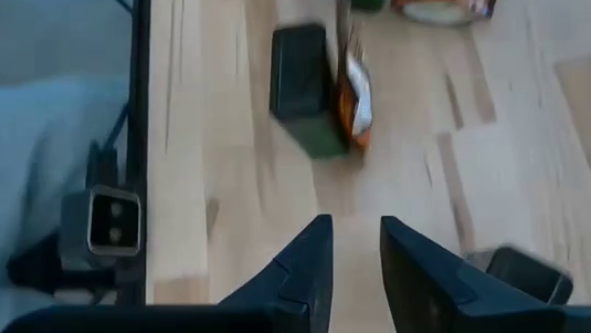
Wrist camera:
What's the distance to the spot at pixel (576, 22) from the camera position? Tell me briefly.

About 23.6 cm.

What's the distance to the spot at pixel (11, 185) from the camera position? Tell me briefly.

About 46.9 cm.

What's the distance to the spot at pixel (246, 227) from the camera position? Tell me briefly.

About 27.0 cm.

